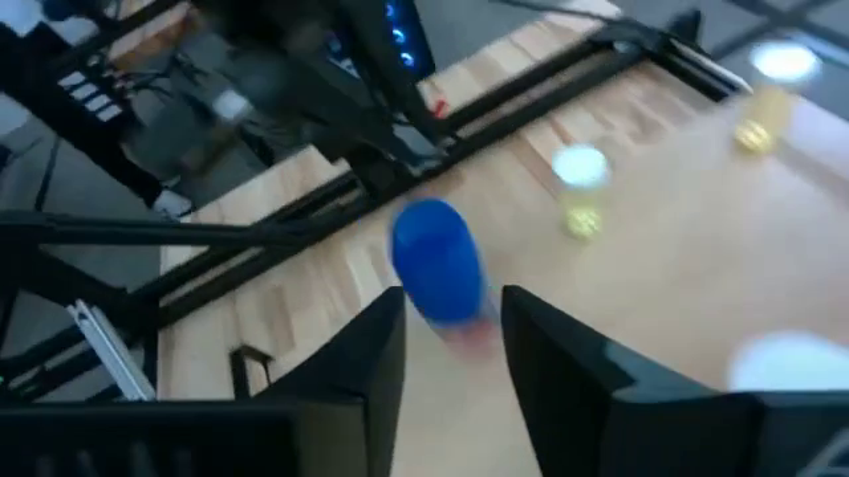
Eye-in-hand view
the white cap at (579,163), width
Use inches.
Close to 1.1 inches.
